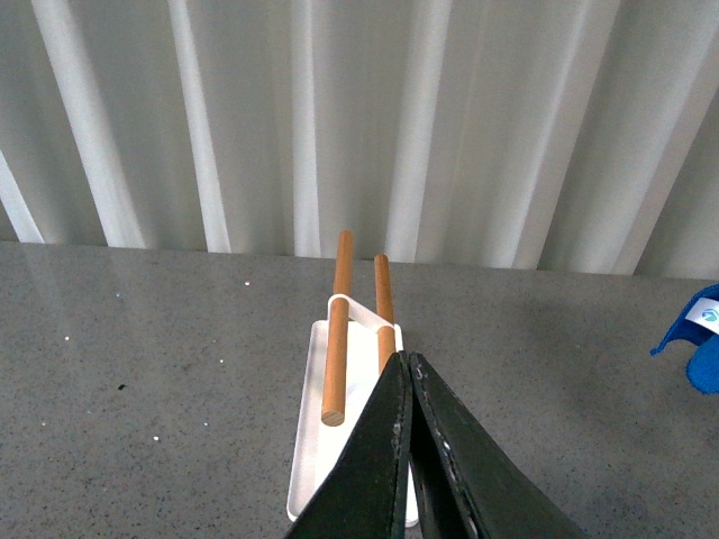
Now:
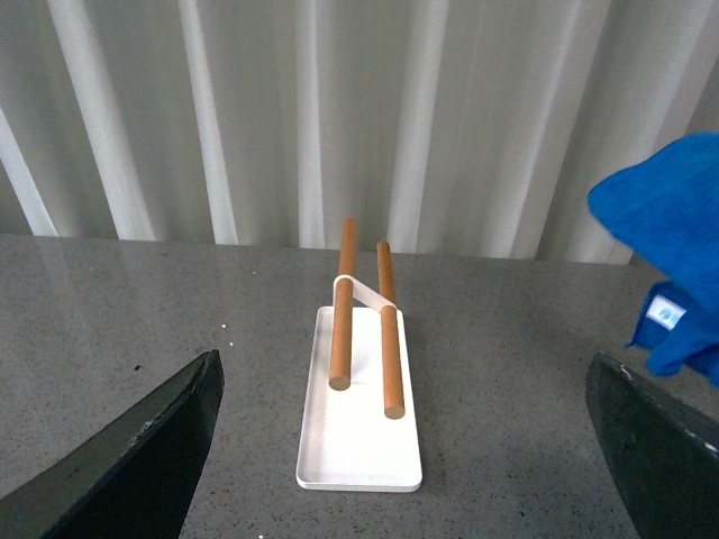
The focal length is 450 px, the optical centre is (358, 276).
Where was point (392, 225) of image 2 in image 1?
[391, 233]
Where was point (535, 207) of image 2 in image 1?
[538, 216]
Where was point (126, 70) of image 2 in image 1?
[113, 71]
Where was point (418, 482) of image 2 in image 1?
[416, 517]
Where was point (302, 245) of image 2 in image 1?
[298, 253]
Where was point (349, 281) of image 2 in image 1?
[345, 301]
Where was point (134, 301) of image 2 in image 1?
[121, 313]
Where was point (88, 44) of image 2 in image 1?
[72, 44]
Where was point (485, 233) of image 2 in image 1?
[487, 242]
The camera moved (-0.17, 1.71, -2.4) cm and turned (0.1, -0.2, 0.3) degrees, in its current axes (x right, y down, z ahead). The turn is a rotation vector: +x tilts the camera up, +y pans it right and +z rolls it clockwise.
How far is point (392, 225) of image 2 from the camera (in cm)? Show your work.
Same point in image 1: (391, 233)
Lens distortion: small
Corrected for the turn = (391, 233) rotated by (-0.1, 0.2, -0.3) degrees = (392, 234)
Disparity in y = 234 - 225 = 9 px, too small to triangulate
Estimated depth ≈ 72.3 cm
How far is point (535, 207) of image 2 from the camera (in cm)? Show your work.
Same point in image 1: (538, 216)
Lens distortion: small
Corrected for the turn = (538, 216) rotated by (-0.1, 0.2, -0.3) degrees = (539, 216)
Disparity in y = 216 - 207 = 9 px, too small to triangulate
Estimated depth ≈ 67.9 cm
